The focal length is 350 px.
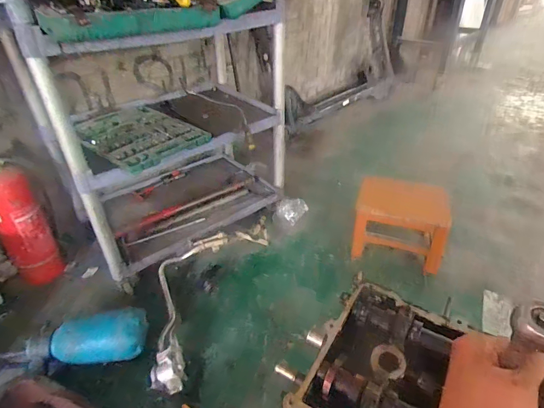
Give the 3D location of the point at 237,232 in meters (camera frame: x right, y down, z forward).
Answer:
(-0.117, 0.099, 1.225)

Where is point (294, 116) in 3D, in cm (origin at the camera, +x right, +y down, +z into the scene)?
(12.7, -48.8, 191.9)

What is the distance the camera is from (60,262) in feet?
4.312

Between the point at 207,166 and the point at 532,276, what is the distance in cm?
130.4

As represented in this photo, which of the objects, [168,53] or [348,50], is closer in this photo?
[168,53]

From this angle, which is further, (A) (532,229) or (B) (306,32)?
(B) (306,32)

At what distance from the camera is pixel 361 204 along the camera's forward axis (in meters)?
1.187

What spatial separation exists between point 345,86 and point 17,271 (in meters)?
2.229

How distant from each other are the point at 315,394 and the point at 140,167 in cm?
73.7

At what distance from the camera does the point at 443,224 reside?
3.658ft

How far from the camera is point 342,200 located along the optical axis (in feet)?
5.308

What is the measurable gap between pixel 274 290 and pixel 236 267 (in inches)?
6.28

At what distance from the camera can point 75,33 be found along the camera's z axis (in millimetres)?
730

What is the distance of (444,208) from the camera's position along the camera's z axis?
1.114 metres

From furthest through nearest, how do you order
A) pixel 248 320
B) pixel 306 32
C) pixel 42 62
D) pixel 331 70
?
1. pixel 331 70
2. pixel 306 32
3. pixel 248 320
4. pixel 42 62

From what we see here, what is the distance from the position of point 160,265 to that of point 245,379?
1.459 feet

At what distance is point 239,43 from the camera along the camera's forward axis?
1.676 metres

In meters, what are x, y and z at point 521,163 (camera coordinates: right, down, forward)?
(1.345, -0.217, 1.786)

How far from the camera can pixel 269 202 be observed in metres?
1.388

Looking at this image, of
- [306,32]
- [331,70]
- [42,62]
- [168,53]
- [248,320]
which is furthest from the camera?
[331,70]

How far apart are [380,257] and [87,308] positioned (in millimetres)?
966

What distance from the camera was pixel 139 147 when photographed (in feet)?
3.220
